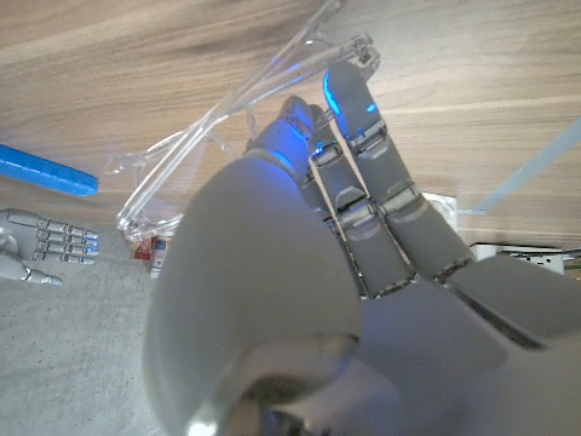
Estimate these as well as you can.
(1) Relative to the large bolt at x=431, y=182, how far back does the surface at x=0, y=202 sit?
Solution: large bolt not found
(2) From the camera, how far is the blue strip?
Solution: roughly 39.6 centimetres
(3) What is the distance between the camera and the surface at x=61, y=331?
Solution: roughly 98.6 centimetres
(4) Find the distance between the surface at x=110, y=61 and the camera.
Solution: roughly 19.3 centimetres
